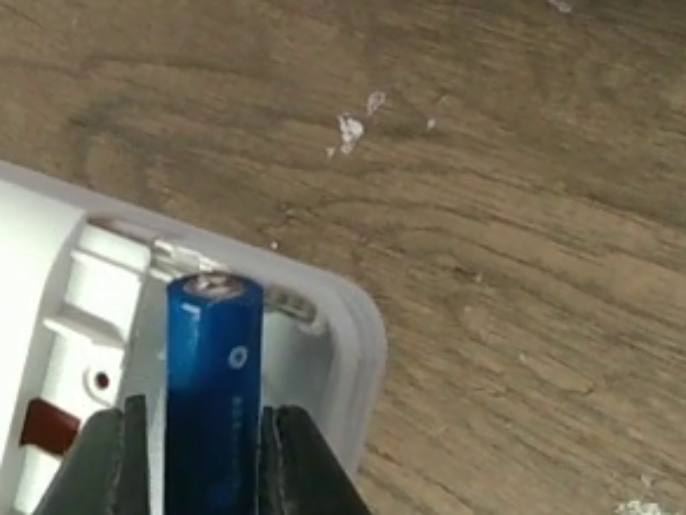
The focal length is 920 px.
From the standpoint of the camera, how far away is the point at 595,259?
0.296 m

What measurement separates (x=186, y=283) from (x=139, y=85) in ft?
1.071

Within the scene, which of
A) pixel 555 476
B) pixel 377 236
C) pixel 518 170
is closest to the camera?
pixel 555 476

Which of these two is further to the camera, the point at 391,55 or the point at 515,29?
the point at 391,55

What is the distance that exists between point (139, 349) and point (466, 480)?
0.216 m

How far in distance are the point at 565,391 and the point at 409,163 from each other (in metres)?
0.093

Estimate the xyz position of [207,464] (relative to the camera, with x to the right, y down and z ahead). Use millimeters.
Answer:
(-14, 20, 94)

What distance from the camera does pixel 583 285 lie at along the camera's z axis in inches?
11.69

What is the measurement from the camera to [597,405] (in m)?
0.289

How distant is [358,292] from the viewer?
4.17 inches

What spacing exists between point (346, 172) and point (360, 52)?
1.87 inches

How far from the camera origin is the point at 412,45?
0.339 metres

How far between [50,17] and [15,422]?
37.8 cm

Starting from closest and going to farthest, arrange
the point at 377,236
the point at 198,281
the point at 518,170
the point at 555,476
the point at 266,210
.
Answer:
the point at 198,281 → the point at 555,476 → the point at 518,170 → the point at 377,236 → the point at 266,210

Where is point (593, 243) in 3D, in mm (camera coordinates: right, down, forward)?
(77, -5, 297)

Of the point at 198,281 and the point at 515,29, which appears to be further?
the point at 515,29

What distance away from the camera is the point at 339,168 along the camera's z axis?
0.345 m

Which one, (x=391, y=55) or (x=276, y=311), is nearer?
(x=276, y=311)

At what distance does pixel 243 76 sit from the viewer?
0.375 m

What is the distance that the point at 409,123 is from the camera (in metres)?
0.334

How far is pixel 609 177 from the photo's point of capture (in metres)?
0.298

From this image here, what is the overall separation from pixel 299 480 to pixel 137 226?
0.145ft

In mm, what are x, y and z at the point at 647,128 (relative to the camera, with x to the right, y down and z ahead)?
(94, -41, 295)
